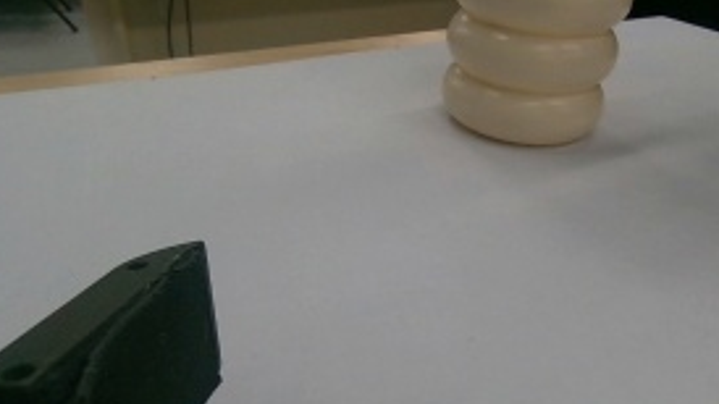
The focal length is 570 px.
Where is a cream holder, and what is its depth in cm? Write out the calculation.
Location: (531, 32)
Opposite edges: (449, 31), (615, 60)
Apparent span = sqrt((615 - 449)^2 + (60 - 31)^2) = 169 px
True span: about 9.6 cm
Depth = focal length * true span / apparent span = 570 * 9.6 / 169 = 32.4 cm
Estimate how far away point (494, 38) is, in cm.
31.1
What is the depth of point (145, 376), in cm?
7.1
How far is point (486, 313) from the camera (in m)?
0.213
